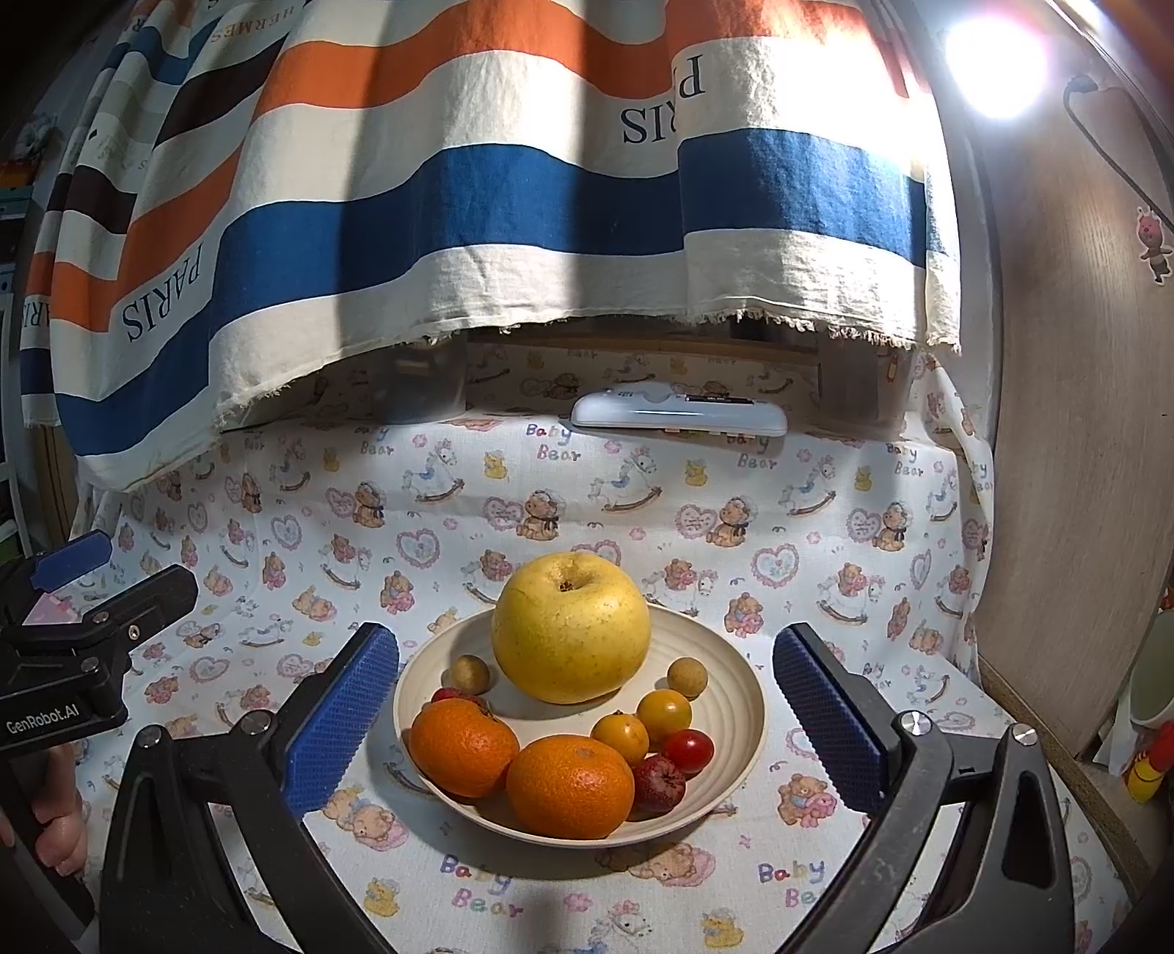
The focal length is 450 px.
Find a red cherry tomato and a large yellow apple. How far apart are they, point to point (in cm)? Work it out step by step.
Red cherry tomato: at (687, 751), depth: about 17.8 cm
Large yellow apple: at (570, 630), depth: about 20.8 cm
Offset across the image: about 7.5 cm
Depth offset = 20.8 - 17.8 = 3.0 cm
Distance = sqrt(offset across the image^2 + depth offset^2) = sqrt(7.5^2 + 3.0^2) = 8.1 cm
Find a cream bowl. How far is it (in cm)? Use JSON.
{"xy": [739, 705], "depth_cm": 21.9}
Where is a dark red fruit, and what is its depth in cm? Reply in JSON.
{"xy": [658, 783], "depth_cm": 15.9}
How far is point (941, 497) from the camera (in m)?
0.280
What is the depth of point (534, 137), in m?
0.203
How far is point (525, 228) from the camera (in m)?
0.221
